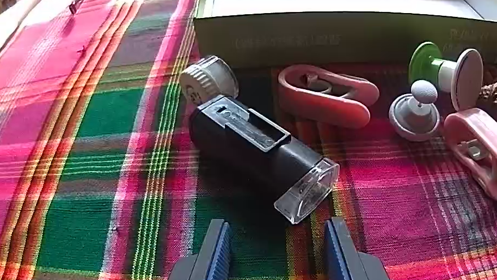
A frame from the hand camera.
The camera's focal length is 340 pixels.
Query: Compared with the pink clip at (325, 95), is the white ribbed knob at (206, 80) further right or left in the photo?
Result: left
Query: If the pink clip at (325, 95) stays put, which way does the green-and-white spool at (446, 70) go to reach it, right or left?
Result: left
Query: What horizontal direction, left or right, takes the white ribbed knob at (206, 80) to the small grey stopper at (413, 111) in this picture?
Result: right
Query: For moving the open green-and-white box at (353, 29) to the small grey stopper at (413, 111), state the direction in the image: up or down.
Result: down
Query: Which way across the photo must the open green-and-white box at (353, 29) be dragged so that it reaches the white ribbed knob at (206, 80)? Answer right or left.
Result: left
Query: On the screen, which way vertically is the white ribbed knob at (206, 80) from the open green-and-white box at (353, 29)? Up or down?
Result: down
